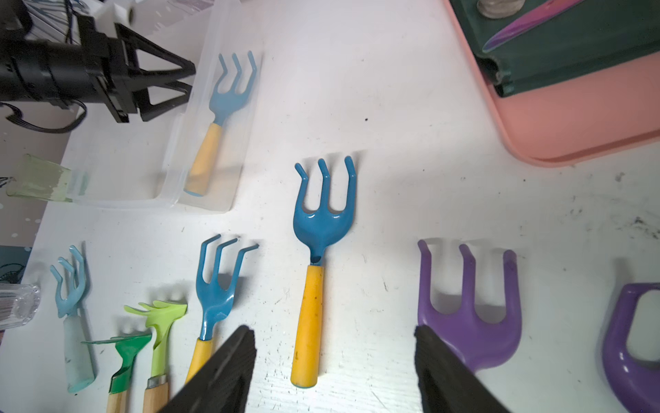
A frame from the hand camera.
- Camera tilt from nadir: 24°
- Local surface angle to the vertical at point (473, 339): 81°
